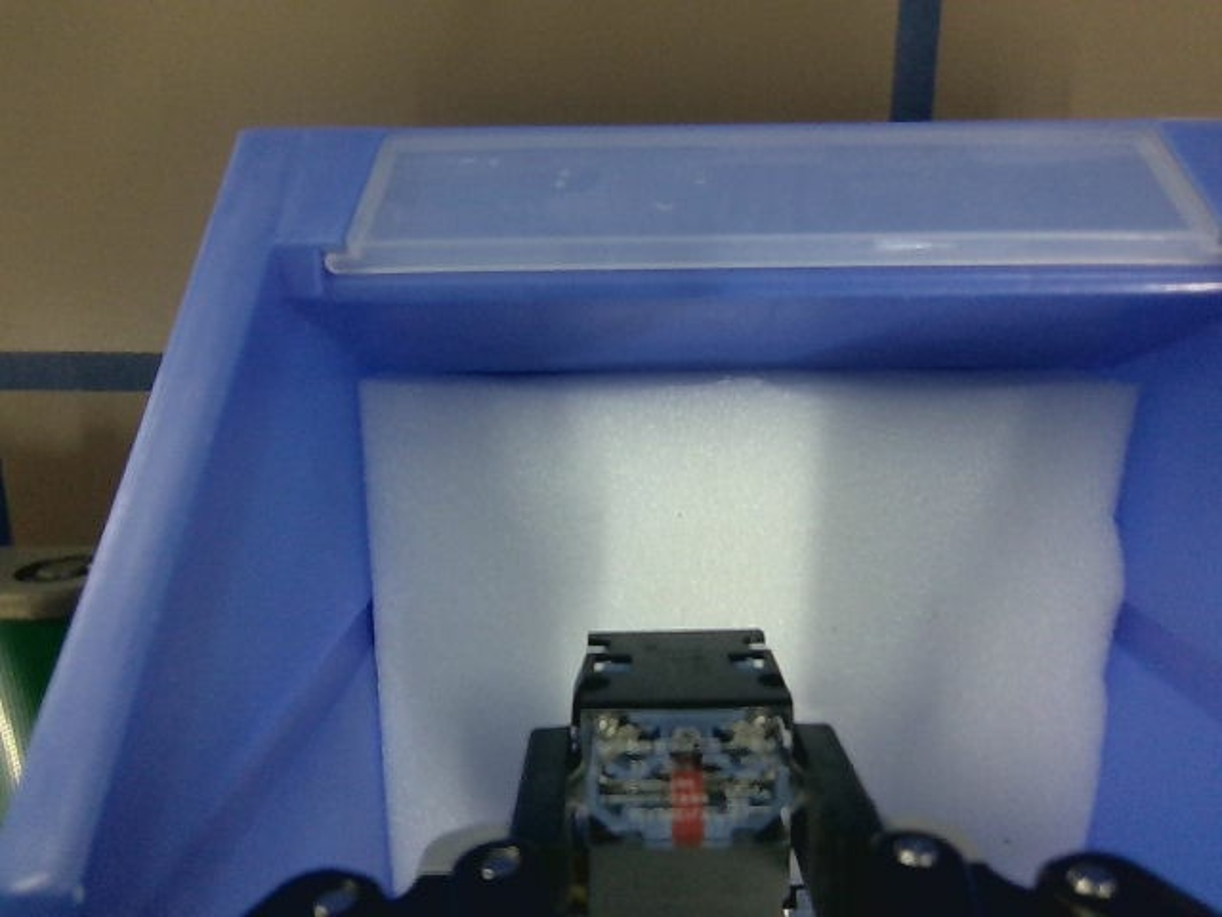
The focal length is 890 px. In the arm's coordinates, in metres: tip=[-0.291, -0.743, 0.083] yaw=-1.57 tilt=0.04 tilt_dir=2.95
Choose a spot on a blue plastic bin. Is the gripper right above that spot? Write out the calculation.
Blue plastic bin: pixel (205, 755)
Going straight down, the gripper lands at: (680, 778)
Offset right in the image ≈ -0.071 m
Offset up in the image ≈ 0.020 m
Image right, in the arm's axes = (cos(yaw), sin(yaw)) = (cos(-1.57), sin(-1.57)) = (0.001, -1.000)
Image up, in the arm's axes = (-sin(yaw), cos(yaw)) = (1.000, 0.001)
Move = offset right × image right + offset up × image up = -0.071 × (0.001, -1.000) + 0.020 × (1.000, 0.001) = (0.020, 0.071) m
Goal = tip + move = (-0.291, -0.743) + (0.020, 0.071) = (-0.271, -0.672) m
Length of the move = √(0.020² + 0.071²) = 0.074 m
Lined up (within 0.02 m)? 0.074 ≥ 0.02, so no
